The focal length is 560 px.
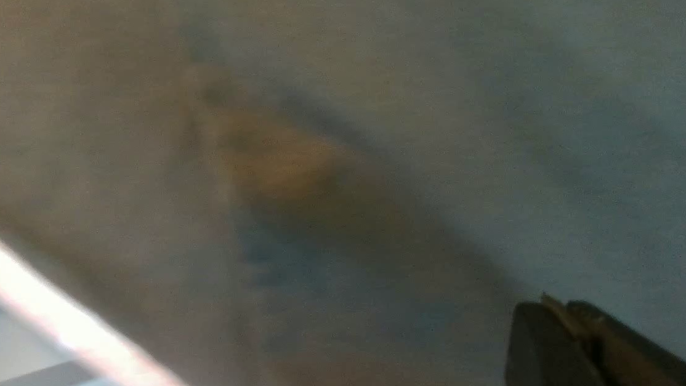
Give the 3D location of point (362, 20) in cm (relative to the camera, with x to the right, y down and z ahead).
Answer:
(0.6, -5.1, 16.6)

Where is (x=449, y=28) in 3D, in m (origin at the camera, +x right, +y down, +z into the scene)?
(0.031, -0.048, 0.162)

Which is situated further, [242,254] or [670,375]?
[242,254]

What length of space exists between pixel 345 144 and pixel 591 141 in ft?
0.235

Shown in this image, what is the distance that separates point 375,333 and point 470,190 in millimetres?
57

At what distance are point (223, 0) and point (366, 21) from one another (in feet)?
0.145

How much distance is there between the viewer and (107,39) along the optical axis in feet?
0.590

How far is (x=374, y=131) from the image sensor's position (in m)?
0.171

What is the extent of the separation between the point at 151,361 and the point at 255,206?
2.77 inches

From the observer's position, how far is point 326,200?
0.179 metres

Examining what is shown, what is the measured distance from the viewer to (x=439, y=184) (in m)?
0.172

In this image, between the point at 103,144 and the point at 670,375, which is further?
the point at 103,144

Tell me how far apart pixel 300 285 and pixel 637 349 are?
0.114 m

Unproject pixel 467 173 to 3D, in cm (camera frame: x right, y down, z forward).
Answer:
(3.8, -0.6, 17.0)

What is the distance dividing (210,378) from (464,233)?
0.339 ft

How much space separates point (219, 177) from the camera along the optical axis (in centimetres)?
18.4

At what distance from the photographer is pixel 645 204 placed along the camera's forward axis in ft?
0.526

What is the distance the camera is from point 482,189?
0.558 feet

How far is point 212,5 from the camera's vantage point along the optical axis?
6.76 inches

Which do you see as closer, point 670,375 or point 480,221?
point 670,375

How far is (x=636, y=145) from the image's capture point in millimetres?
157
